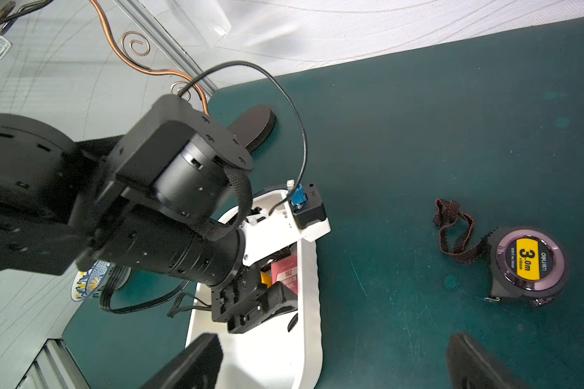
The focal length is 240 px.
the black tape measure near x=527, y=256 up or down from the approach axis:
down
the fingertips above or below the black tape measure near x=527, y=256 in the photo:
below
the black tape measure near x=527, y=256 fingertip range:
0.22 m
